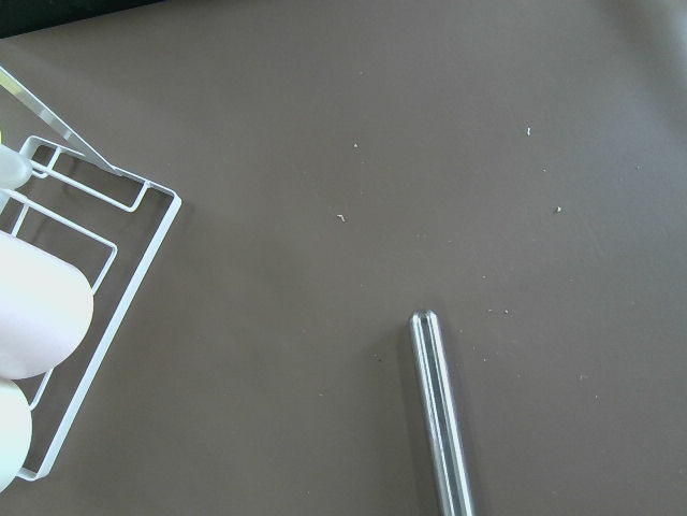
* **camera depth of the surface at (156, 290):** 386 millimeters
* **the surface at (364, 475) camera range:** 360 millimeters
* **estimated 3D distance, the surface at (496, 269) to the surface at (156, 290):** 267 millimeters
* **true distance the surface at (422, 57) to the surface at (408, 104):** 48 millimeters
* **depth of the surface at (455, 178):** 413 millimeters
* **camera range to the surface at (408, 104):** 427 millimeters
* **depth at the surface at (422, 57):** 438 millimeters
